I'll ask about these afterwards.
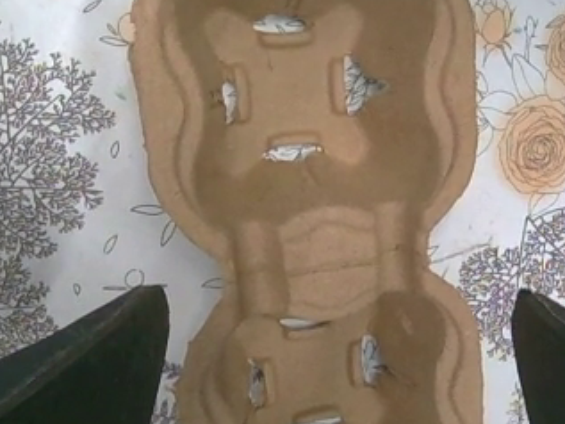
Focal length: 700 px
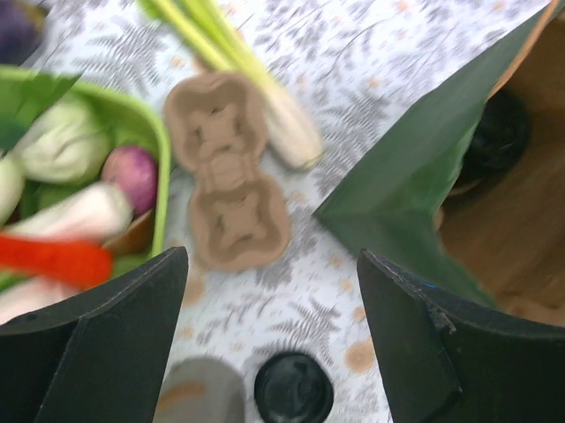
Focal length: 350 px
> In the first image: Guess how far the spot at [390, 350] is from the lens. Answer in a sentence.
The camera is separated from the spot at [390, 350] by 26.5 centimetres.
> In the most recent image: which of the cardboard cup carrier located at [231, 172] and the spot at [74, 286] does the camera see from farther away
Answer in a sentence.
When the cardboard cup carrier located at [231, 172] and the spot at [74, 286] are compared by camera distance, the farther is the cardboard cup carrier located at [231, 172].
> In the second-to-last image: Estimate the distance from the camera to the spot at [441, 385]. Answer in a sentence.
The depth of the spot at [441, 385] is 24.2 centimetres.
